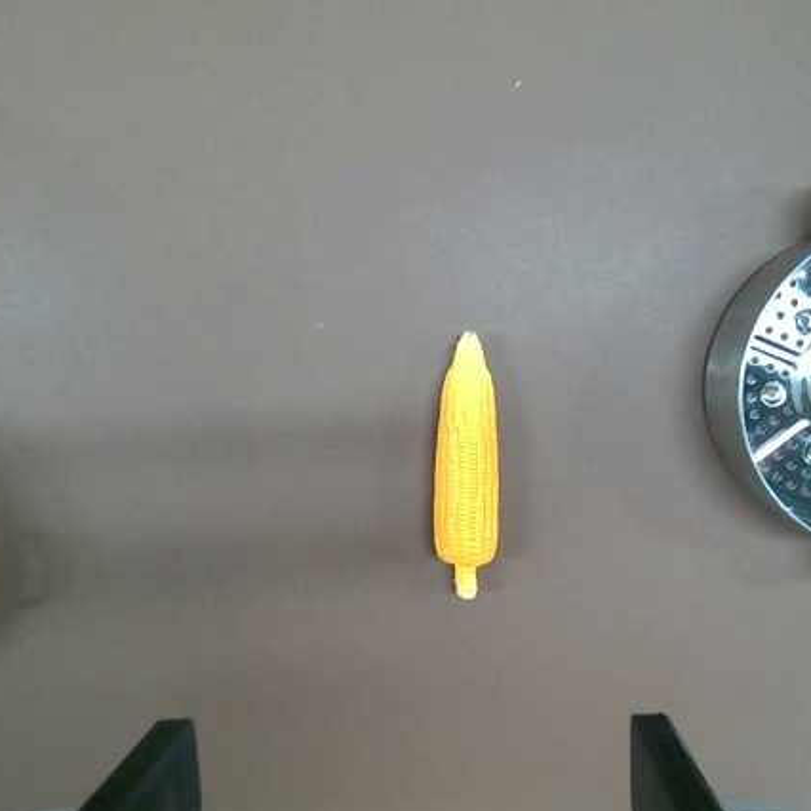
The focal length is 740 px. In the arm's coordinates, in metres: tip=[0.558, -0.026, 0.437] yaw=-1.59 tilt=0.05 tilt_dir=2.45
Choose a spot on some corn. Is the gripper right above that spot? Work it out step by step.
Corn: pixel (467, 471)
Spot straight below the gripper: (462, 459)
Error right in the picture ≈ 0.004 m
Error up in the picture ≈ -0.008 m
Picture right, in the arm's axes = (cos(yaw), sin(yaw)) = (cos(-1.59), sin(-1.59)) = (-0.019, -1.000)
Picture up, in the arm's axes = (-sin(yaw), cos(yaw)) = (1.000, -0.019)
Move = error right × picture right + error up × picture up = 0.004 × (-0.019, -1.000) + (-0.008) × (1.000, -0.019) = (-0.008, -0.004) m
Target = tip + move = (0.558, -0.026) + (-0.008, -0.004) = (0.550, -0.030) m
Length of the move = √((-0.008)² + (-0.004)²) = 0.009 m
Lined up (within 0.02 m)? 0.009 < 0.02, so yes
